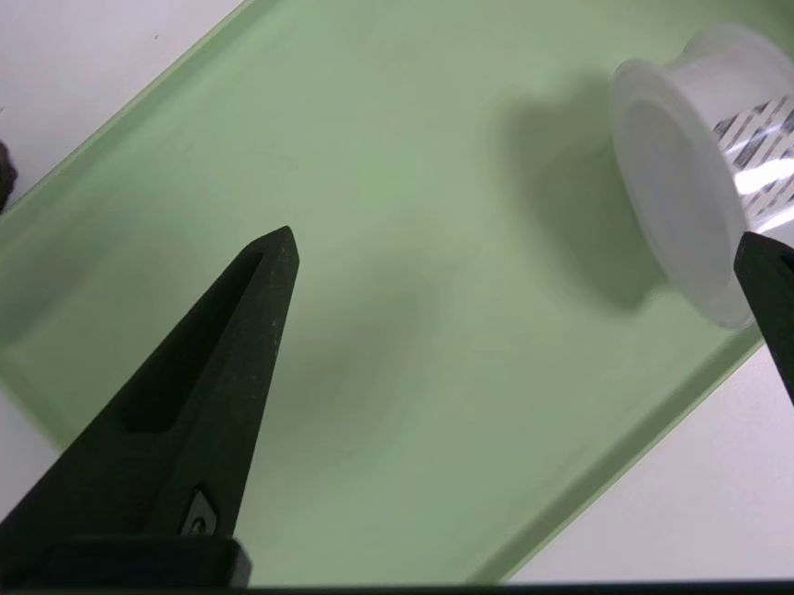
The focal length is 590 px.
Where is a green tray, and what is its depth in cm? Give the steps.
Pixel: (378, 116)
Endpoints: (236, 10), (638, 455)
Apparent size = √((638 − 236)² + (455 − 10)²) = 600 px
True size ≈ 27.6 cm
Distance = focal length × true size / apparent size = 590 × 27.6 / 600 = 27.1 cm
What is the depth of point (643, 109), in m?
0.21
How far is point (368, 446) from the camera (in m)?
0.27
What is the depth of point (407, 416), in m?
0.27
